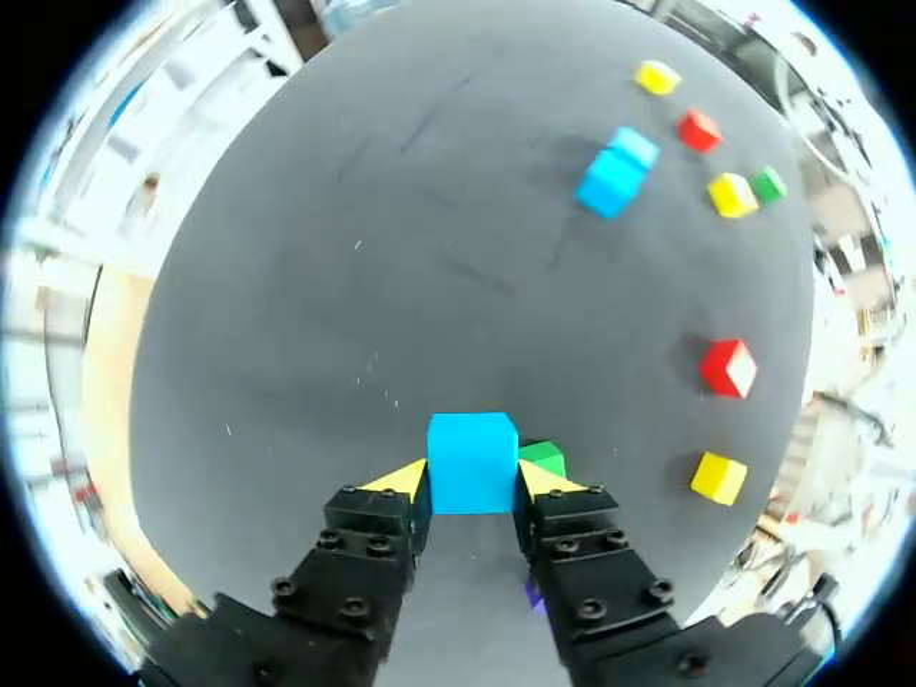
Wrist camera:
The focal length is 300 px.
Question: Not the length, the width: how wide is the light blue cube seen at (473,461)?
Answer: 0.031 m

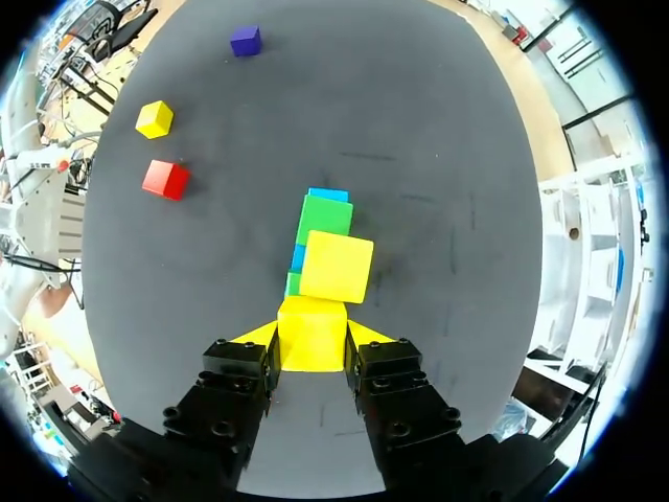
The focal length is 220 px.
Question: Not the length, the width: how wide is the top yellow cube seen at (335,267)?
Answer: 0.030 m

